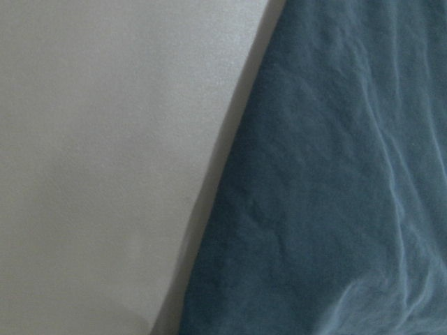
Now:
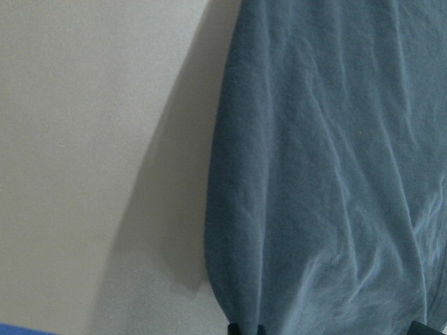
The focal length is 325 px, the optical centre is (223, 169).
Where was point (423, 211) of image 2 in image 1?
out of view
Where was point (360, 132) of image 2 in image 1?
[413, 144]
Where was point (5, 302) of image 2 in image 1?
out of view
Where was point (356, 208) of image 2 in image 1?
[409, 227]
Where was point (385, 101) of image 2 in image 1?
[436, 111]
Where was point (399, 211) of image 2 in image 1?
out of view
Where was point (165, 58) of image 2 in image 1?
[218, 56]
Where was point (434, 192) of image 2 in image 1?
out of view
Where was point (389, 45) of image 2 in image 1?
[441, 51]
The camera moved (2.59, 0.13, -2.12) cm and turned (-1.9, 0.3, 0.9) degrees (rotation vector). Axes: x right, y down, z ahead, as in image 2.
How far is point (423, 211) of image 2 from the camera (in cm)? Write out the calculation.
In image 1: out of view, so can't triangulate
Depth by eye ≈ 29.0 cm
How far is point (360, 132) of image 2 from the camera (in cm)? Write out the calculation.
In image 1: (413, 144)
Lens distortion: small
Corrected for the turn = (413, 144) rotated by (1.9, -0.3, -0.9) degrees = (411, 130)
Disparity in x = 411 - 360 = 51 px
Pixels from centre = 411 - 223 = 188 px
Depth = (focal length · move right - pixels from centre · move ahead) / disparity = (325 · 2.59 - 188 · (-2.12)) / 51 = (841.75 - (-398.56)) / 51 = 1240.31 / 51 = 24.3 cm
